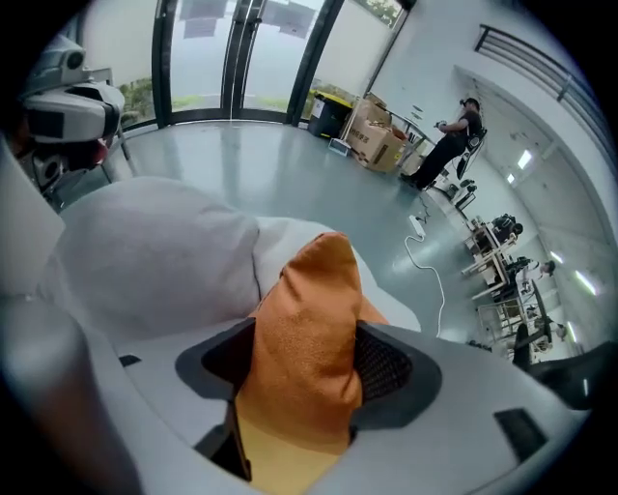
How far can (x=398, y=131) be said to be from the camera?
1.198m

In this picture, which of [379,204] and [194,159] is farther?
[379,204]

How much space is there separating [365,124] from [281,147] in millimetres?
1033

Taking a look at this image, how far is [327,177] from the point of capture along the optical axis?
105.4 cm

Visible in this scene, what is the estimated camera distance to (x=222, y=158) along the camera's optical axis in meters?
0.831

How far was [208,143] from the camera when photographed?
89.9 centimetres

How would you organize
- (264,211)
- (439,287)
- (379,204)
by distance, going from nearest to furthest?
(264,211), (439,287), (379,204)

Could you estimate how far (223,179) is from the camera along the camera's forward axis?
71.8 cm

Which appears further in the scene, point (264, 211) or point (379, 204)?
point (379, 204)

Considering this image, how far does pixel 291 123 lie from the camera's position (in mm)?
1625

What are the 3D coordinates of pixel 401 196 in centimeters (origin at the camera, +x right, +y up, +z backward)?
(105.6, 58.9, -139.5)

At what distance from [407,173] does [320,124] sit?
204.7 centimetres

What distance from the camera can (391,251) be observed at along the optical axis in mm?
806

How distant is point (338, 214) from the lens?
2.731 feet

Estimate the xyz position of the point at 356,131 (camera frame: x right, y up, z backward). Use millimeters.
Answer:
(607, 1416, -1402)

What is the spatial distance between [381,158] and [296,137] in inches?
39.60

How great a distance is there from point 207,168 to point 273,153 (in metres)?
0.544

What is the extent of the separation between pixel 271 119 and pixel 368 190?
5.141 ft

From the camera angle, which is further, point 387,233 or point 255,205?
point 387,233

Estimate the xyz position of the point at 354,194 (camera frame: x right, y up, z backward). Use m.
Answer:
(0.370, 0.416, -1.031)

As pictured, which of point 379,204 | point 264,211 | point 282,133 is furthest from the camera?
point 282,133

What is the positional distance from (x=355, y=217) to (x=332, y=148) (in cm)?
118.4

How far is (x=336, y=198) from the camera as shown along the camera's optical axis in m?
0.919
